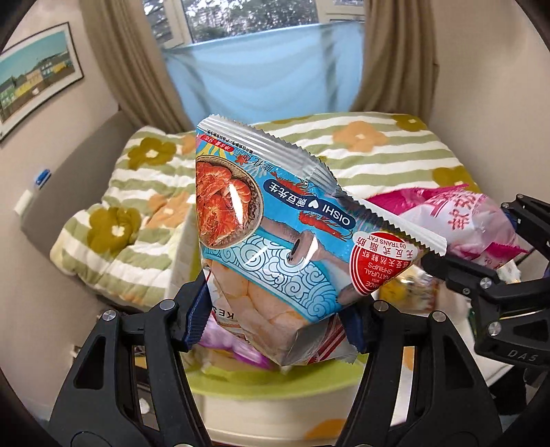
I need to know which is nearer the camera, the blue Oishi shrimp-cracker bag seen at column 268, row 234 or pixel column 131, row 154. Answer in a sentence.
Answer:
The blue Oishi shrimp-cracker bag seen at column 268, row 234 is closer to the camera.
